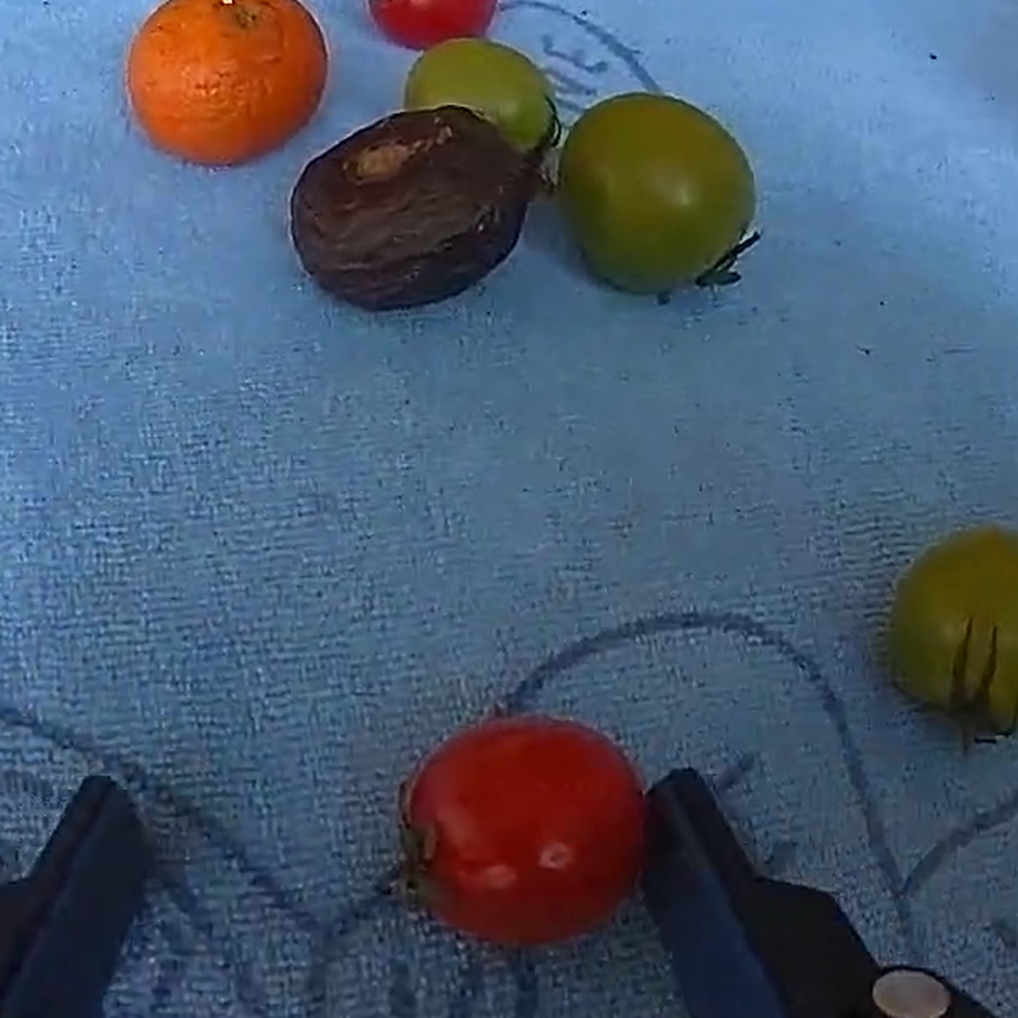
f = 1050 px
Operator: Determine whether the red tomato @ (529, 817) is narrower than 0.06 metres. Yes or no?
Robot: Yes
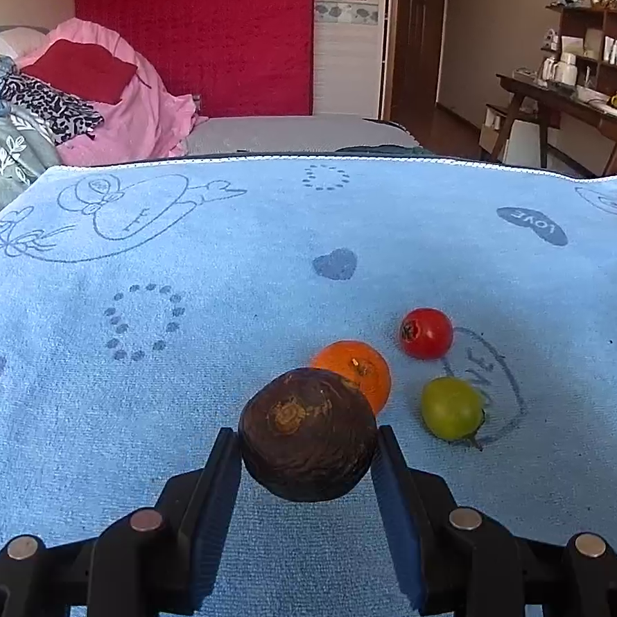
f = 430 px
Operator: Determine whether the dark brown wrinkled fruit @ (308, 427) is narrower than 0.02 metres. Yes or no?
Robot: No
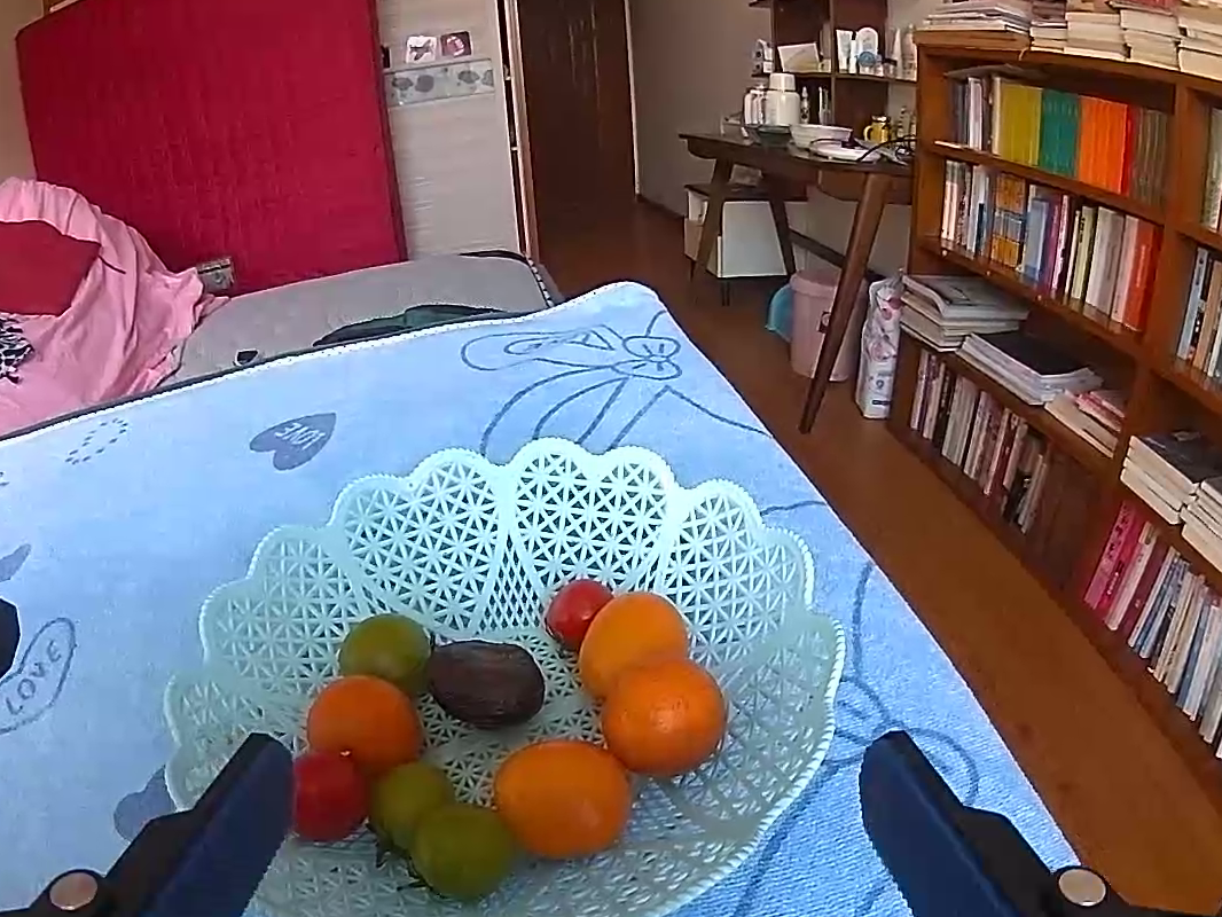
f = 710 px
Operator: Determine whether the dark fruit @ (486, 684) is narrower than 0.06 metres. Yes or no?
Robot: Yes
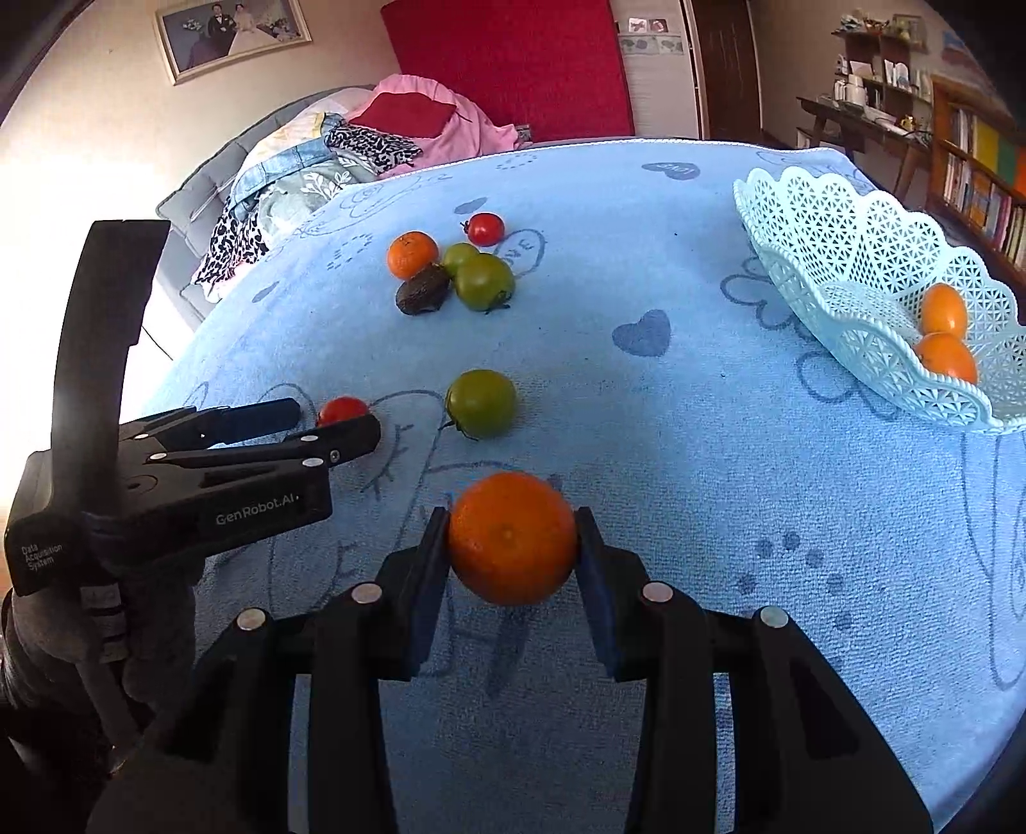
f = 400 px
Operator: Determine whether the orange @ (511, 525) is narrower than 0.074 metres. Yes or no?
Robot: Yes
